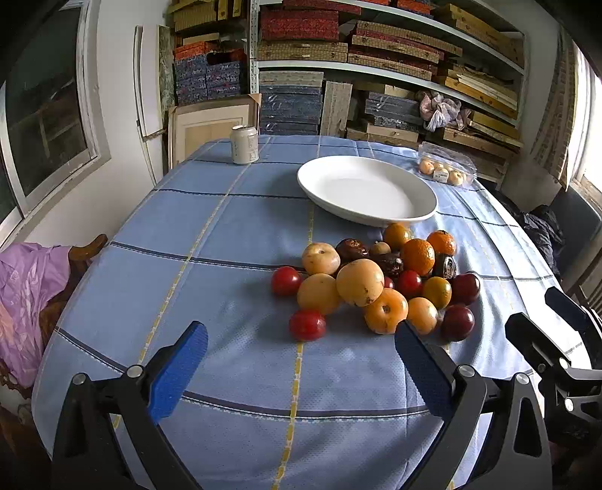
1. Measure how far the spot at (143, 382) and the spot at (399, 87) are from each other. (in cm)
169.1 cm.
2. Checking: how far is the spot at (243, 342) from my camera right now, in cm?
20.3 cm.
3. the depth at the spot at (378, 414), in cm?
15.5 cm.
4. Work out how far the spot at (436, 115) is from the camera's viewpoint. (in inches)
39.6 in.
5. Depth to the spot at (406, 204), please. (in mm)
389 mm.
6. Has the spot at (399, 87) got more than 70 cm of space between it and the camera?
Yes.
